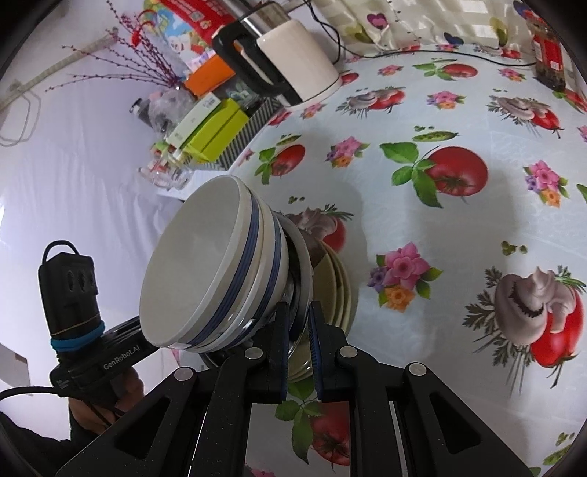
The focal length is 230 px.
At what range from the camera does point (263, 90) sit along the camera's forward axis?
315 millimetres

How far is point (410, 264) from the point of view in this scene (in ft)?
0.54

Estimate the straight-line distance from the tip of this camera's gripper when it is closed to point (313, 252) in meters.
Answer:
0.06

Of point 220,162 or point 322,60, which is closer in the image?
point 322,60

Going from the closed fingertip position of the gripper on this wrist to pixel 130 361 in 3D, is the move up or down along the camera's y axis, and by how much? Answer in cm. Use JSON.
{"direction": "down", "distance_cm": 3.9}

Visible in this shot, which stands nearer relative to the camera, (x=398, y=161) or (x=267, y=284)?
(x=267, y=284)

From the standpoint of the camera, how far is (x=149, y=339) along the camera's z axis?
107 millimetres

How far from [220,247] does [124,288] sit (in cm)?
114.9

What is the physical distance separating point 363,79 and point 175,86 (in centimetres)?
68.2

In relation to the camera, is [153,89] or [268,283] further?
[153,89]

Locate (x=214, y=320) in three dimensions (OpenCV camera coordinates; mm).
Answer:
(-37, 33, 97)

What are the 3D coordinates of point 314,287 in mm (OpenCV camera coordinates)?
(17, 29, 173)

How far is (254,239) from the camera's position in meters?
0.10

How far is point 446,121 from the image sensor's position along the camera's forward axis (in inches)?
7.40

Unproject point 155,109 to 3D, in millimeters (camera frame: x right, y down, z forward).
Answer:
(-496, -507, 586)

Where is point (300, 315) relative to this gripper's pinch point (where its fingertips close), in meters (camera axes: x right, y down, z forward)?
(0.003, -0.001, -0.010)

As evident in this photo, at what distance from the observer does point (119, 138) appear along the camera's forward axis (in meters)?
0.72

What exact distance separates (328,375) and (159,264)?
14.5 cm

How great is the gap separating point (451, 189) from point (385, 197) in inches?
2.64

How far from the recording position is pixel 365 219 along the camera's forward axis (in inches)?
8.14

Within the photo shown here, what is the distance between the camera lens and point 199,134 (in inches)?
16.58

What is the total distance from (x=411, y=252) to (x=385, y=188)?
0.247 feet

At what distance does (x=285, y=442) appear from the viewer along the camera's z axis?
0.15m

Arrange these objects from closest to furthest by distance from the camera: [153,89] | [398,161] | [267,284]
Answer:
[267,284], [398,161], [153,89]

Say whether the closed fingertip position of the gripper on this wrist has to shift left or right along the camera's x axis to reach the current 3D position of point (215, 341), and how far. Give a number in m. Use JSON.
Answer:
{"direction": "left", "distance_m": 0.041}

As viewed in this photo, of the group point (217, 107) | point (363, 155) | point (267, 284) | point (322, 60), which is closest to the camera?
point (267, 284)

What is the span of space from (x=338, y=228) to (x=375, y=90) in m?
0.27
